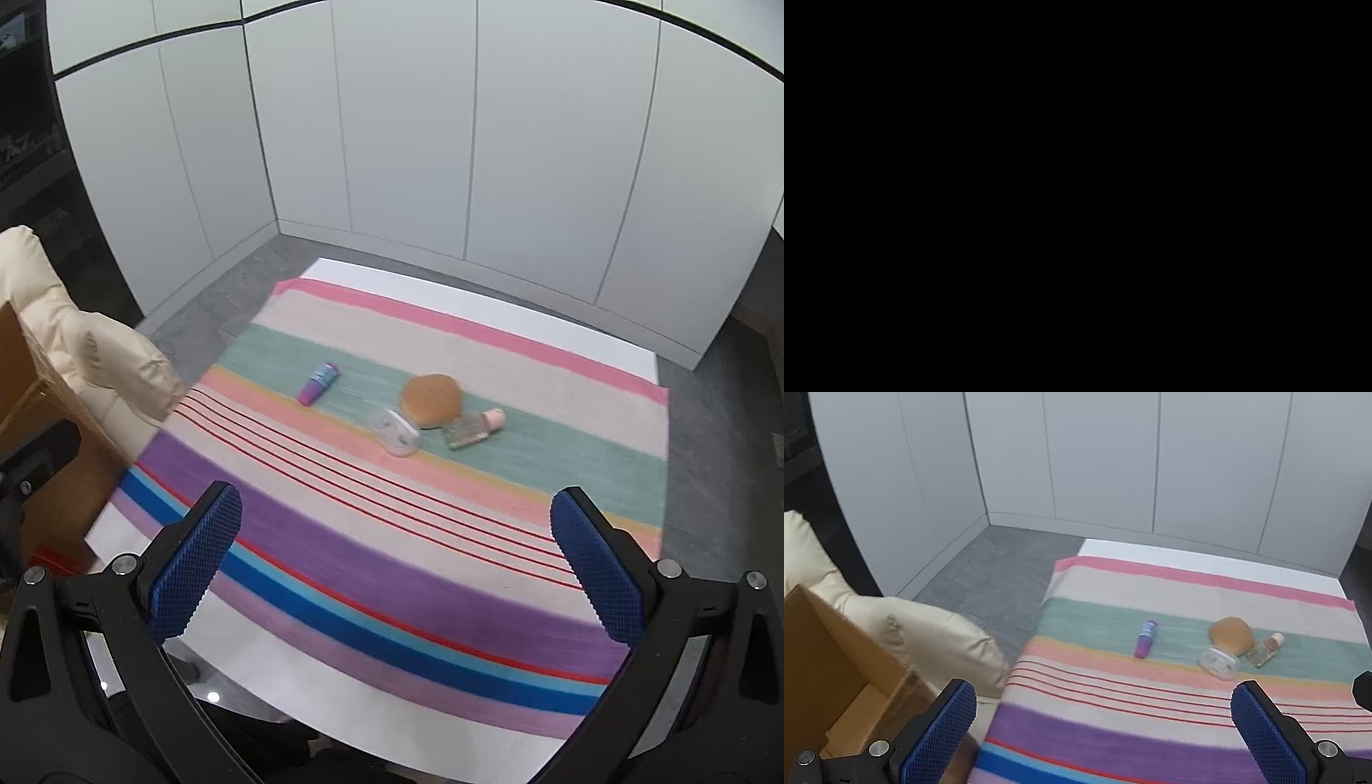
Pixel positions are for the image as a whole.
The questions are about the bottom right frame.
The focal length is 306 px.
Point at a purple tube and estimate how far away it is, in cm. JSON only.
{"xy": [1144, 639], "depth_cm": 39.7}
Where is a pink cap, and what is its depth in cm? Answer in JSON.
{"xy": [1278, 639], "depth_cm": 37.5}
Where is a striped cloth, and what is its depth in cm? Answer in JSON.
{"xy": [1154, 736], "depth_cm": 31.1}
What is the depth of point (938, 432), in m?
1.045
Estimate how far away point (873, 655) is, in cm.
23.6
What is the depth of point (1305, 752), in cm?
6.1
